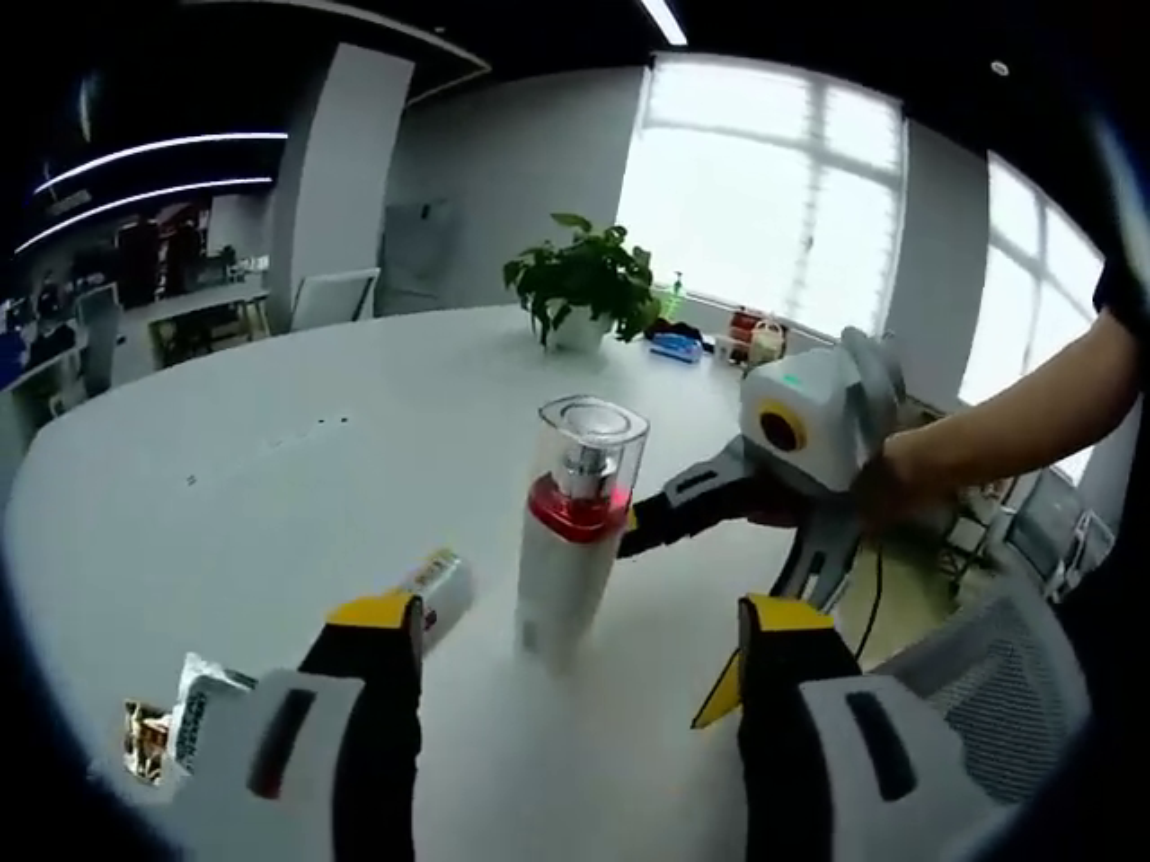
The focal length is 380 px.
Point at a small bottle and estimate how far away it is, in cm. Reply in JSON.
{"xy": [593, 440], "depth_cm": 14.0}
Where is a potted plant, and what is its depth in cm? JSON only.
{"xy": [581, 288], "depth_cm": 79.2}
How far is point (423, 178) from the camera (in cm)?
267.7
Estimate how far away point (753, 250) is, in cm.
191.9
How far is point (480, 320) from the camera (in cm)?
112.6
